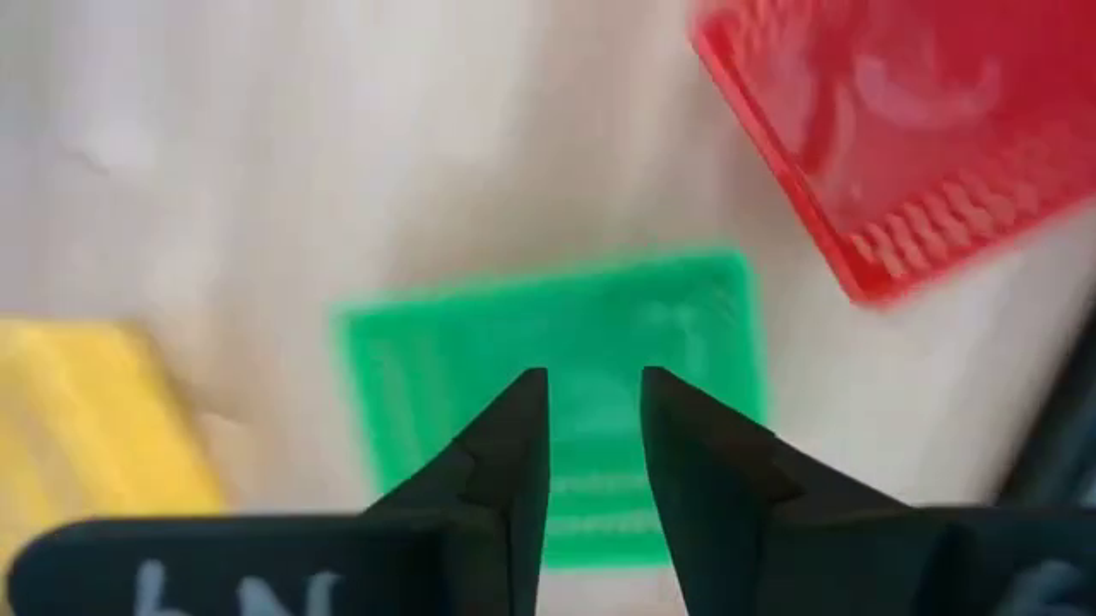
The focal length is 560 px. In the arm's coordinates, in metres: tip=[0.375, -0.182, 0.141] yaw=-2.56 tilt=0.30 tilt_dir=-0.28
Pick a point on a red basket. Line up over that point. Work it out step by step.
Red basket: pixel (915, 101)
Going straight down, the gripper lands at: (636, 307)
Error right in the image ≈ 0.104 m
Error up in the image ≈ 0.084 m
Image right, in the arm's axes = (cos(yaw), sin(yaw)) = (cos(-2.56), sin(-2.56)) = (-0.836, -0.549)
Image up, in the arm's axes = (-sin(yaw), cos(yaw)) = (0.549, -0.836)
Move = error right × image right + error up × image up = 0.104 × (-0.836, -0.549) + 0.084 × (0.549, -0.836) = (-0.041, -0.127) m
New position = tip + move = (0.375, -0.182) + (-0.041, -0.127) = (0.334, -0.309) m
Distance to move = √((-0.041)² + (-0.127)²) = 0.133 m
Already lined up (within 0.02 m)? 0.133 ≥ 0.02, so no
